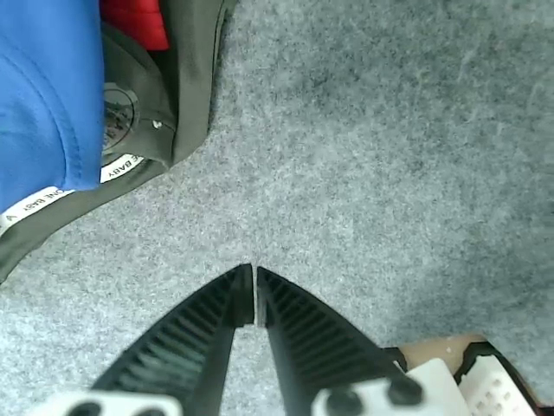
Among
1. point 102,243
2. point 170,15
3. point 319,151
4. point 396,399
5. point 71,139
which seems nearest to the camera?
point 396,399

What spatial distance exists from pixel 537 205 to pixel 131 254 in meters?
0.220

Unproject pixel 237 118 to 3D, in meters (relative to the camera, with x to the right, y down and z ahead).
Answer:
(-0.019, -0.046, 0.196)

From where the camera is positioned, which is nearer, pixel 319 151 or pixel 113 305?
pixel 319 151

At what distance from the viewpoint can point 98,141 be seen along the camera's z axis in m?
0.138

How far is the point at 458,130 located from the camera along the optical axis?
0.193 m

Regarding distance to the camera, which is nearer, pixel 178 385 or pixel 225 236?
pixel 178 385

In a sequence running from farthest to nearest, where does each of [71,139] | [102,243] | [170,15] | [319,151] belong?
[102,243]
[319,151]
[170,15]
[71,139]

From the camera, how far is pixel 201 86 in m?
0.180

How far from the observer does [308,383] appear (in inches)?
3.19

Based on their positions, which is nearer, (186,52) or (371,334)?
(186,52)

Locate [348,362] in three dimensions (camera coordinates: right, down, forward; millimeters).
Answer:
(16, 34, 87)

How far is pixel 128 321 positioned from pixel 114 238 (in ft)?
0.177

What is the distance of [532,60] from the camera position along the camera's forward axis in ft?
0.594

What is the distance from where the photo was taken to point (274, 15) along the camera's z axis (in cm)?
18.1

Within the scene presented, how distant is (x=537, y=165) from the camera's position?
0.642ft

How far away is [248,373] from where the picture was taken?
243 millimetres

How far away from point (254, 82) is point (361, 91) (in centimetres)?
5.2

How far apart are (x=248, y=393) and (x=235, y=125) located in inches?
6.56

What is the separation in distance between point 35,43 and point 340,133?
0.431 ft

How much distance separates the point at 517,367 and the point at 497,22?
0.627 feet

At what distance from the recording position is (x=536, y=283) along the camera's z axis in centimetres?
21.5

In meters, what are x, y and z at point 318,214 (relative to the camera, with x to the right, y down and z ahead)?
(0.023, 0.003, 0.209)
